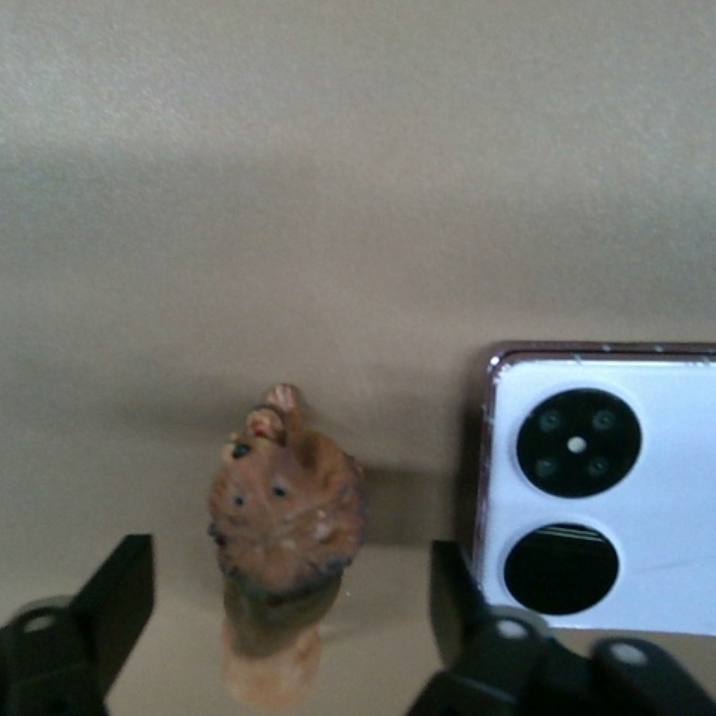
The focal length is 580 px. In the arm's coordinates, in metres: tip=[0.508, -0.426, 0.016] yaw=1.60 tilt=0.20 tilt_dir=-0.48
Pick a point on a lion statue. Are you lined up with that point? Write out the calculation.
Lion statue: pixel (282, 524)
Spot straight below the gripper: (292, 583)
Gap right in the image ≈ 0.007 m
Gap up in the image ≈ 0.047 m
Image right, in the arm's axes = (cos(yaw), sin(yaw)) = (cos(1.60), sin(1.60)) = (-0.029, 1.000)
Image up, in the arm's axes = (-sin(yaw), cos(yaw)) = (-1.000, -0.029)
Move = gap right × image right + gap up × image up = 0.007 × (-0.029, 1.000) + 0.047 × (-1.000, -0.029) = (-0.047, 0.006) m
New position = tip + move = (0.508, -0.426) + (-0.047, 0.006) = (0.461, -0.420) m
Length of the move = √((-0.047)² + 0.006²) = 0.047 m
Lined up (within 0.02 m)? 0.047 ≥ 0.02, so no
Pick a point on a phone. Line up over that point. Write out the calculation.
Phone: pixel (622, 506)
Spot straight below the gripper: (292, 583)
Gap right in the image ≈ 0.089 m
Gap up in the image ≈ 0.025 m
Image right, in the arm's axes = (cos(yaw), sin(yaw)) = (cos(1.60), sin(1.60)) = (-0.029, 1.000)
Image up, in the arm's axes = (-sin(yaw), cos(yaw)) = (-1.000, -0.029)
Move = gap right × image right + gap up × image up = 0.089 × (-0.029, 1.000) + 0.025 × (-1.000, -0.029) = (-0.028, 0.088) m
New position = tip + move = (0.508, -0.426) + (-0.028, 0.088) = (0.480, -0.338) m
Length of the move = √((-0.028)² + 0.088²) = 0.092 m
Lined up before the move (within 0.02 m)? 0.092 ≥ 0.02, so no
